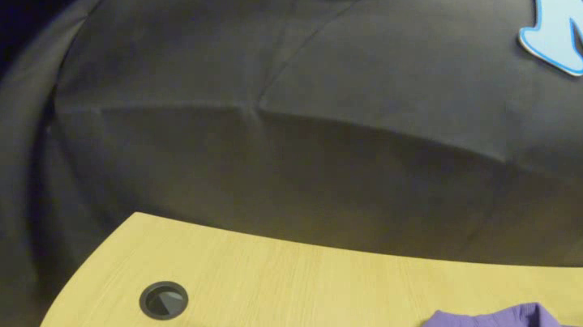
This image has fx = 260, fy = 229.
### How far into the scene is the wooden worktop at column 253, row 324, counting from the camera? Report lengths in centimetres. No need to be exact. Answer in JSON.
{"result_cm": 20}

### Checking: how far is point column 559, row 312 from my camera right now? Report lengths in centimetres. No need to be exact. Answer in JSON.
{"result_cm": 16}

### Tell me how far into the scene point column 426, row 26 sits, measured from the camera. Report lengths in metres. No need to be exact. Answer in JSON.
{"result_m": 0.24}

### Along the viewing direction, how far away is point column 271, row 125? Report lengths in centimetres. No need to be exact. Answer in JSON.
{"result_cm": 32}

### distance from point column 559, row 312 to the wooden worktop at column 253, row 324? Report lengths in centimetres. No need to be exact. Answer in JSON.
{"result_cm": 45}

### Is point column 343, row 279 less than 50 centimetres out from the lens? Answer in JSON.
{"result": true}

